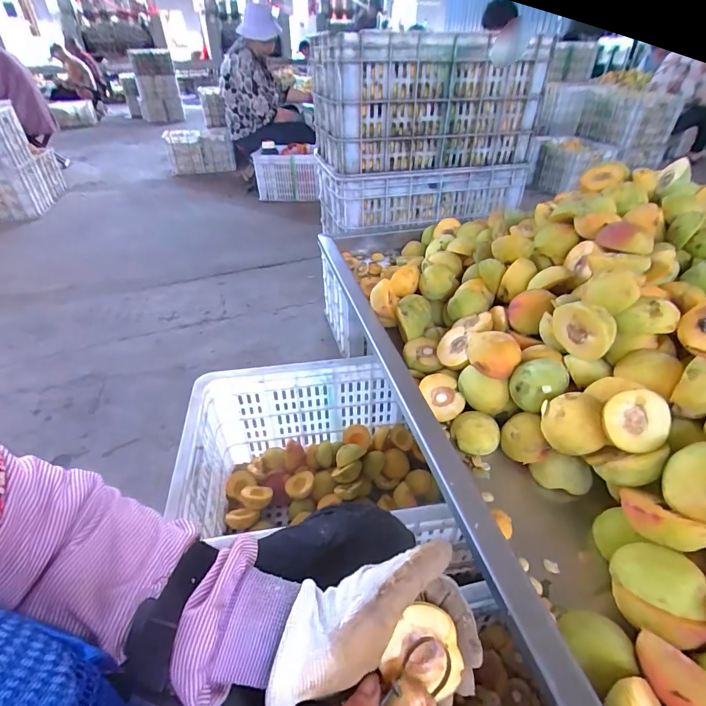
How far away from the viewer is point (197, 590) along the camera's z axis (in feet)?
0.79

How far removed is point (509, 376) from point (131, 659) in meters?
0.41

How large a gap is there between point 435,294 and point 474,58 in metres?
0.60

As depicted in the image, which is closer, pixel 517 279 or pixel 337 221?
pixel 517 279

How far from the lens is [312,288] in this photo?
5.514ft

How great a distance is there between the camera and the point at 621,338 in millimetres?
434

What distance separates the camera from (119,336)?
1.40m

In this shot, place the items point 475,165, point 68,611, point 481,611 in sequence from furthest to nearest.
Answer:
1. point 475,165
2. point 481,611
3. point 68,611

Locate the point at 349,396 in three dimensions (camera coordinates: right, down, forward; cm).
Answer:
(-0.8, 9.2, 86.0)

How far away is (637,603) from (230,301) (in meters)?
1.44

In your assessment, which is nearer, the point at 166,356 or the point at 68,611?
the point at 68,611

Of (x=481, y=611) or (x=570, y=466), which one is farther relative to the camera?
(x=481, y=611)

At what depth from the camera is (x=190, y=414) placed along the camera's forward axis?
67.5cm

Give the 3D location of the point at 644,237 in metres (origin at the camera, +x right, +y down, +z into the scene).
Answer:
(0.378, -0.150, 0.521)

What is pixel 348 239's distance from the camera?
91.2 centimetres

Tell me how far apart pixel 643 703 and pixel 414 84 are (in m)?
1.01

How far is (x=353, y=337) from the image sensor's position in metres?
1.22

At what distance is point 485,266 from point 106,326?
4.567 feet

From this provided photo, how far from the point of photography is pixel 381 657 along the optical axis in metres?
0.25

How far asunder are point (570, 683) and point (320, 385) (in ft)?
2.07

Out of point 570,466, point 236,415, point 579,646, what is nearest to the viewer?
point 579,646

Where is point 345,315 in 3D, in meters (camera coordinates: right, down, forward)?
(-0.023, -0.109, 1.168)

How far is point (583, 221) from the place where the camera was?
57.5cm
